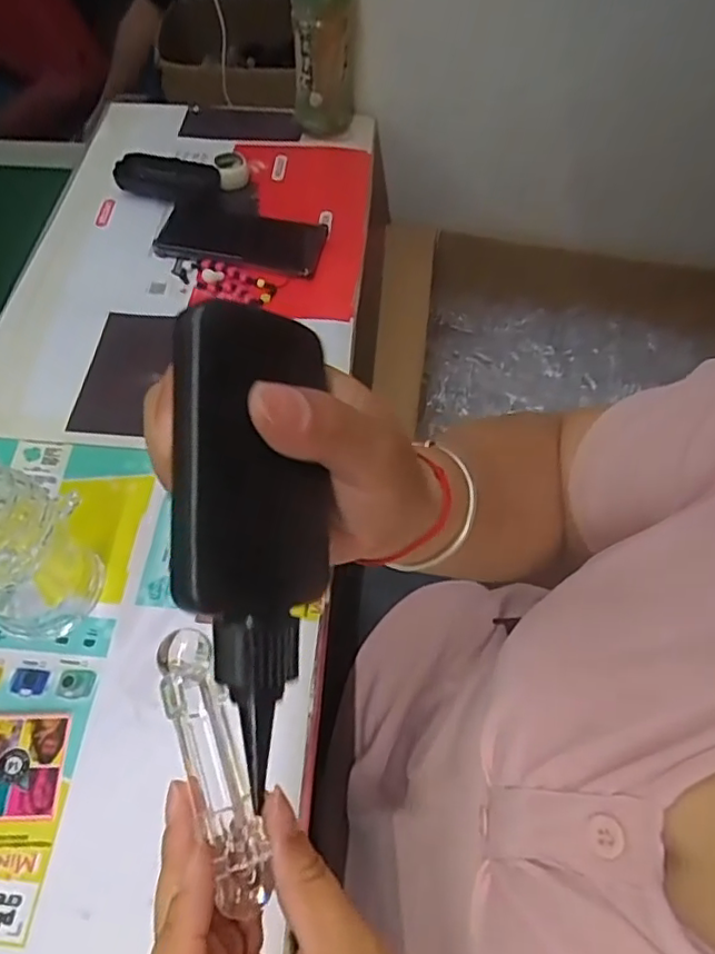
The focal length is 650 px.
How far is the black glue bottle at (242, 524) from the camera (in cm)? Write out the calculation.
Edges: (255, 307), (255, 813)
Real span ≈ 15.8 cm
Apparent span = 813 - 307 = 506 px
Depth = focal length · real span / apparent span = 650 · 15.8 / 506 = 20.3 cm
